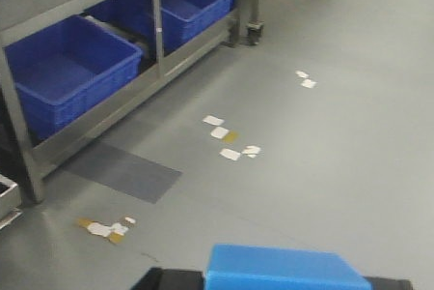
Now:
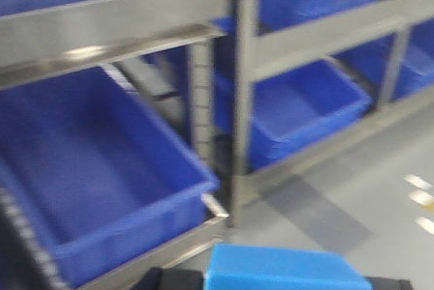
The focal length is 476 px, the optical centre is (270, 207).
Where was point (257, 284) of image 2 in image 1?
[258, 285]
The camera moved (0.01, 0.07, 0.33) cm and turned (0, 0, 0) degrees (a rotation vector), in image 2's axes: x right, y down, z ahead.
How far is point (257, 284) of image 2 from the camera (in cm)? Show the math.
Same point in image 1: (258, 285)
Lens distortion: small
With the camera's turn undone = (258, 285) rotated by (0, 0, 0) degrees = (258, 285)
Parallax in x = 258 - 257 = 1 px, too small to triangulate
Depth by eye: about 9.8 cm
